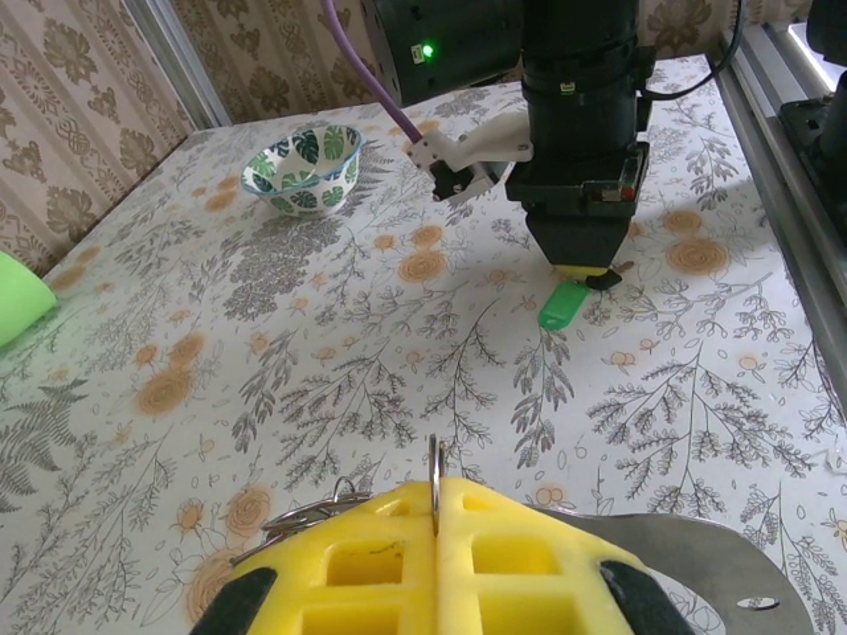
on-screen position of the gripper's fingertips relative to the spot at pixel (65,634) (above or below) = above
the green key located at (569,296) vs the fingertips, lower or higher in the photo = higher
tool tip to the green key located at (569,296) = 28 centimeters
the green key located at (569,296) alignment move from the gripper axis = 9 centimeters to the right, 7 centimeters down
